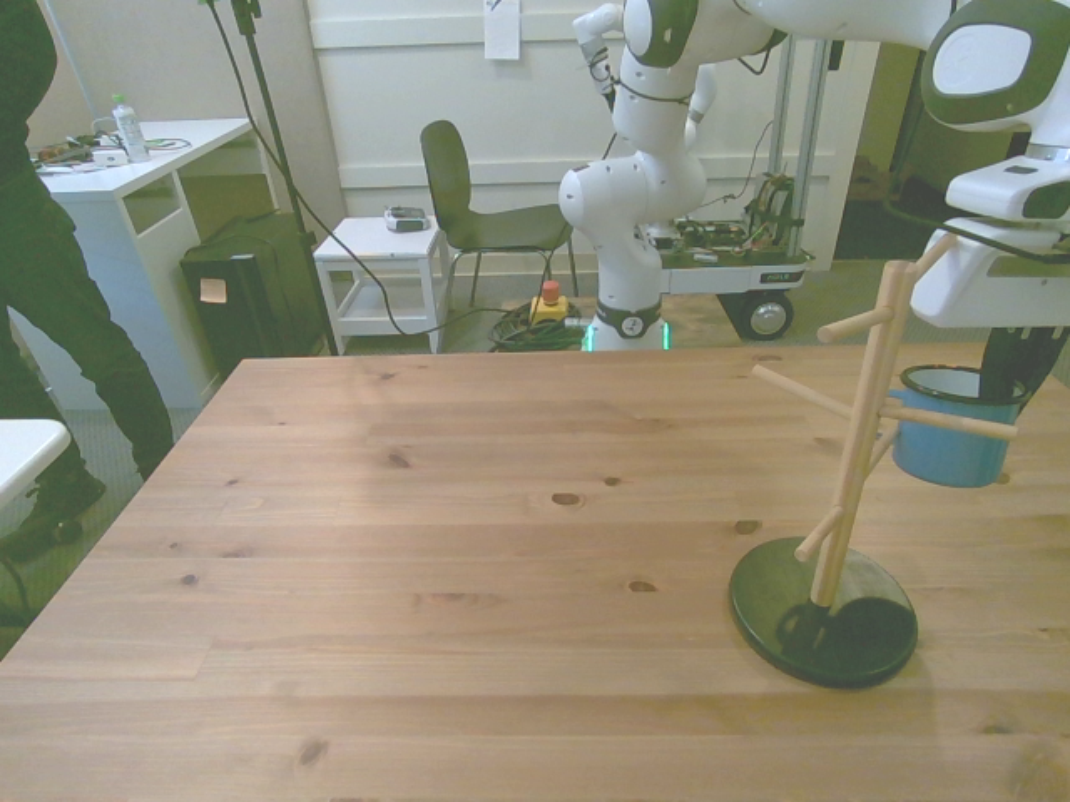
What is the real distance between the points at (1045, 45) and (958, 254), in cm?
14.0
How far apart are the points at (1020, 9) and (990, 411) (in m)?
0.295
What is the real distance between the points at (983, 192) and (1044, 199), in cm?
3.4
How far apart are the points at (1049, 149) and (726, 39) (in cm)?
42.8
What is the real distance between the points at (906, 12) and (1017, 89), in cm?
22.1
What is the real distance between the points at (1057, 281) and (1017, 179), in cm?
8.8
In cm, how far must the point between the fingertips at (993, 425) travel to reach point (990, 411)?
1.9
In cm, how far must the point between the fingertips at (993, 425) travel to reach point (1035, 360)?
6.5
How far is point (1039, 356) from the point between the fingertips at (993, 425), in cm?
6.8
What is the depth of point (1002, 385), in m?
0.519
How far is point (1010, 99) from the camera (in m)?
0.451
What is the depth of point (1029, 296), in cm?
47.5
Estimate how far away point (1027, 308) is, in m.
0.479
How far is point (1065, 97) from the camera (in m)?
0.432
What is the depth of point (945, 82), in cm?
48.7
